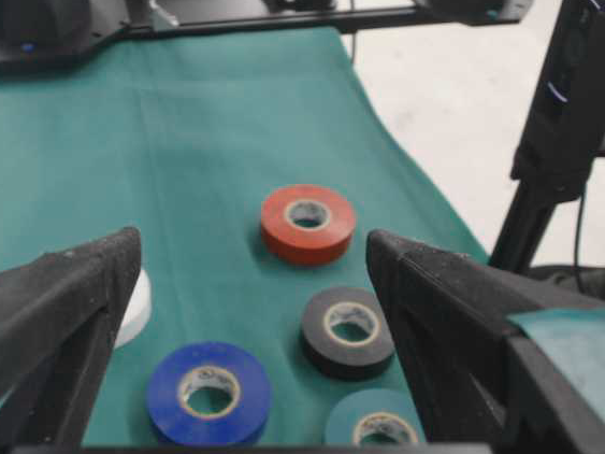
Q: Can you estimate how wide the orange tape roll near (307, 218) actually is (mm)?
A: It measures about 72 mm.
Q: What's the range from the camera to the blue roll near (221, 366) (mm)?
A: 425 mm.
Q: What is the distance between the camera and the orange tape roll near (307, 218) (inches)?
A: The orange tape roll near (307, 218) sits about 21.9 in away.
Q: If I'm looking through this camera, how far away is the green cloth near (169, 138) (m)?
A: The depth is 0.632 m.
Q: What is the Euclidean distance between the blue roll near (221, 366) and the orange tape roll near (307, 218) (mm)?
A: It's about 173 mm.
